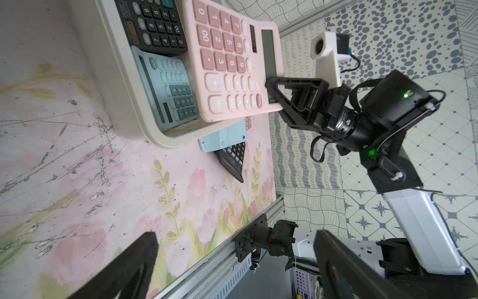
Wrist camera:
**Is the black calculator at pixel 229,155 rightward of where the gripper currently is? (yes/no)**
no

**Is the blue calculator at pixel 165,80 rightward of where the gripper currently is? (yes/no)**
no

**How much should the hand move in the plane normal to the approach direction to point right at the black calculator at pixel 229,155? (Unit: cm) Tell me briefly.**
Go 1.7 centimetres left and 15.0 centimetres down.

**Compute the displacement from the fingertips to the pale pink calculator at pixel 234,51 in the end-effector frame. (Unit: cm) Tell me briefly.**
It's 0.1 centimetres left, 9.2 centimetres up and 16.6 centimetres forward.

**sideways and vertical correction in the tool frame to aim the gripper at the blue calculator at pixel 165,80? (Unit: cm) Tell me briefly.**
Move the gripper 12.6 centimetres left and 5.0 centimetres up.

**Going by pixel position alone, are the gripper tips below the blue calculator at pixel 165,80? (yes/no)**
Yes.

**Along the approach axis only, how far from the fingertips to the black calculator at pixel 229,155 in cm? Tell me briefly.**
Something like 35.3 centimetres.

